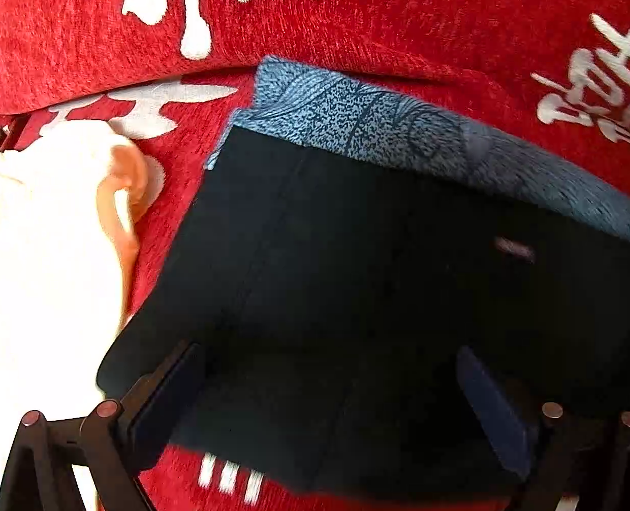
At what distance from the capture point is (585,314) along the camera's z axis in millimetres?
125

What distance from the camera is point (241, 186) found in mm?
168

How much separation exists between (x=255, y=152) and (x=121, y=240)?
10.2 centimetres

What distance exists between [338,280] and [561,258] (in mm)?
130

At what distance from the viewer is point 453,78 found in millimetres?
199

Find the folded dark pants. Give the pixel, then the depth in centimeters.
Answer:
(428, 273), 14.1 centimeters

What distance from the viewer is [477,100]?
0.20m

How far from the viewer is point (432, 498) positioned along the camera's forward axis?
99 mm

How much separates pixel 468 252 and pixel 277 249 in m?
0.10

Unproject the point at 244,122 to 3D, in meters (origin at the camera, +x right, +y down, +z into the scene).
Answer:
(-0.046, -0.086, 0.185)

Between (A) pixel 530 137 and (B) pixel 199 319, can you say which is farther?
(A) pixel 530 137

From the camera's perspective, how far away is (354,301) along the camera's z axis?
0.454ft

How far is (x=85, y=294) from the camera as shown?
166mm

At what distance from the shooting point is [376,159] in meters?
0.17

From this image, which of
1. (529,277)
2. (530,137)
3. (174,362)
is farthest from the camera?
(530,137)

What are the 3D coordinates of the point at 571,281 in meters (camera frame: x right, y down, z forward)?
(0.144, 0.015, 0.133)

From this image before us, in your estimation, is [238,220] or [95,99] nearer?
[238,220]

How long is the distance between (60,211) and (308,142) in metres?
0.20
